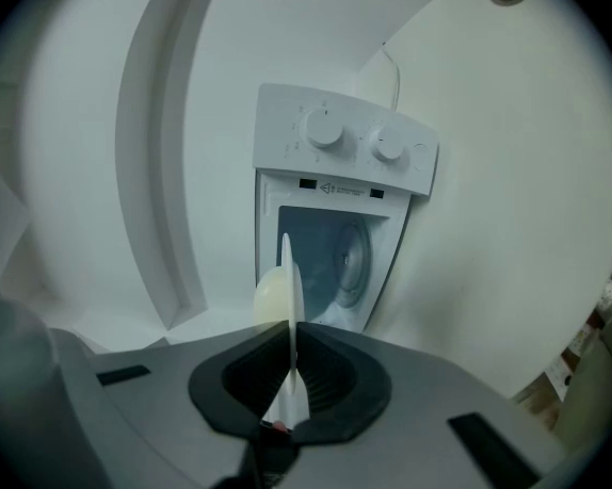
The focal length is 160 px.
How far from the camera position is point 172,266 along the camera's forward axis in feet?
1.893

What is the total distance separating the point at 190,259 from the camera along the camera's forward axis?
0.575 metres

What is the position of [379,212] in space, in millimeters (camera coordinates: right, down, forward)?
(113, -49, 235)

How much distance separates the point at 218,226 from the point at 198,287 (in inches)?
12.78

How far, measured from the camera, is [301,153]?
0.158 meters

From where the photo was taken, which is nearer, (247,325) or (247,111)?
(247,111)

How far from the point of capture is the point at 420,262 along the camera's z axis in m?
0.233

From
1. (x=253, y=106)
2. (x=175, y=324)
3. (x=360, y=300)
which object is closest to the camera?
(x=360, y=300)

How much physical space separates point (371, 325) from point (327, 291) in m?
0.187

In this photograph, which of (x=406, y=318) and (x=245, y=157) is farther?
(x=245, y=157)

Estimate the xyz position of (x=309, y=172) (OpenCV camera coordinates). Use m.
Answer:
(0.004, -0.079, 0.167)

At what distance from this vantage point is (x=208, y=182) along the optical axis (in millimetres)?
474

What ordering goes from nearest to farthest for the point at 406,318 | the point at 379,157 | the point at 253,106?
1. the point at 379,157
2. the point at 406,318
3. the point at 253,106

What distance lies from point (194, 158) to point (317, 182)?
493 mm

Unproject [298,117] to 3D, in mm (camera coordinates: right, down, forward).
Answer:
(-7, -131, 141)

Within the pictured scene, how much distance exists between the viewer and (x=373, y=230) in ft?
0.937

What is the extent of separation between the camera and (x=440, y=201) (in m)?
0.195

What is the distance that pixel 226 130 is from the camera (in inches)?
16.40

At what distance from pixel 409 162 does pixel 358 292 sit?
0.833 feet

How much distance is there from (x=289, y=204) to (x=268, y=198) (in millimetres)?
29

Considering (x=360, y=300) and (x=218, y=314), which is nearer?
(x=360, y=300)

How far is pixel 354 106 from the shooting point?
0.466 feet

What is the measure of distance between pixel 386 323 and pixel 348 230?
0.230 meters
